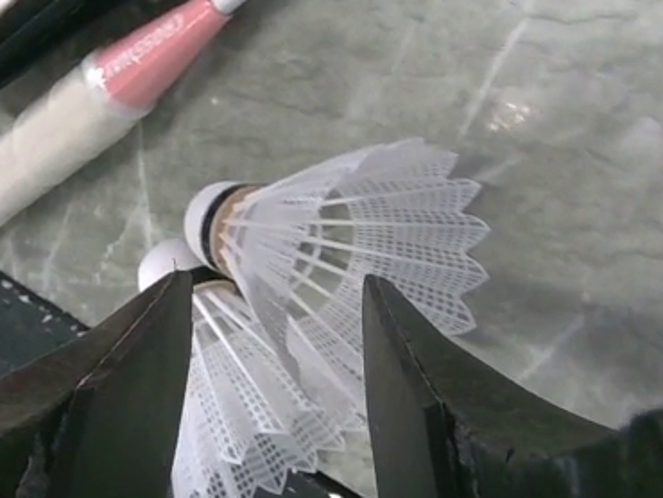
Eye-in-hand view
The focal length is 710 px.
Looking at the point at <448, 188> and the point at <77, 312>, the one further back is the point at <77, 312>.
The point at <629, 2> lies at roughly six inches from the camera.
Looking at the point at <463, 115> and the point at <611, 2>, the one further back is the point at <463, 115>.
